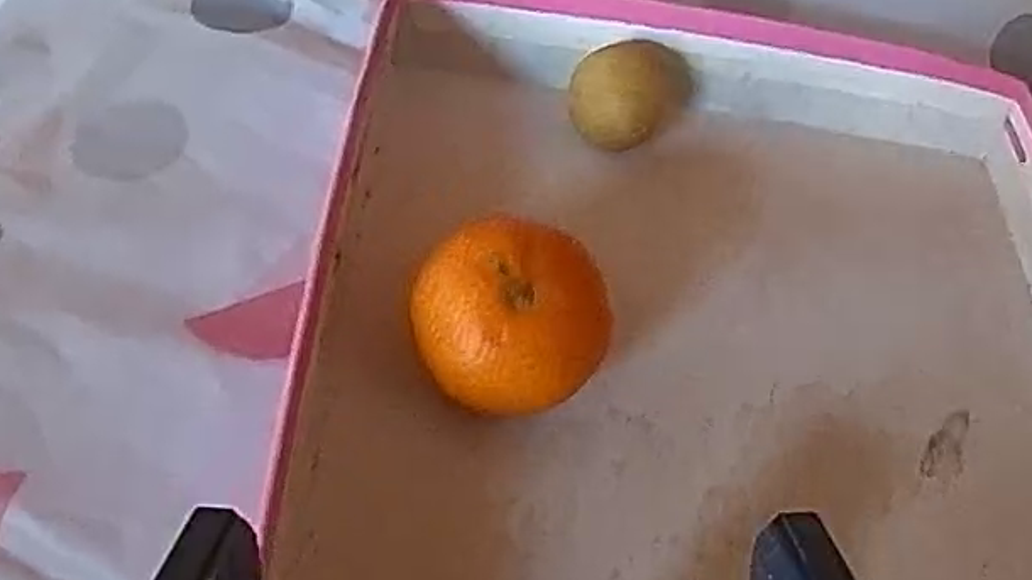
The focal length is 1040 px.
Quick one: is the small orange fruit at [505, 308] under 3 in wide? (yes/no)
yes
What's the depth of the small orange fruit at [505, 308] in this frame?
Close to 8 in.
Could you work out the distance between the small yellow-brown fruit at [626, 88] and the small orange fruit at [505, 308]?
Somewhere around 4 in.
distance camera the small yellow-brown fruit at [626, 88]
10 in or so.
